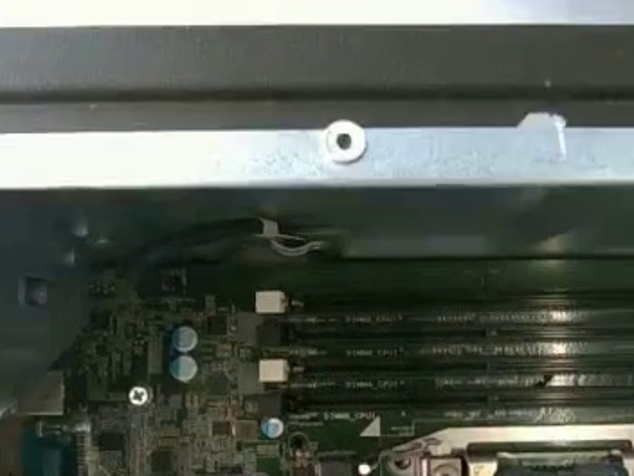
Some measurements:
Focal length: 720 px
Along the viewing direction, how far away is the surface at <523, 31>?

3.3 inches.

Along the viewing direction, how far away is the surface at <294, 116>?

3.2 inches.

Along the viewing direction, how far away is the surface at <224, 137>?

3.2 inches.

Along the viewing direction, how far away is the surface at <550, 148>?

3.3 inches.

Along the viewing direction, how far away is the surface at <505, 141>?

3.3 inches.

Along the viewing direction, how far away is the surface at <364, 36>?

3.3 inches.

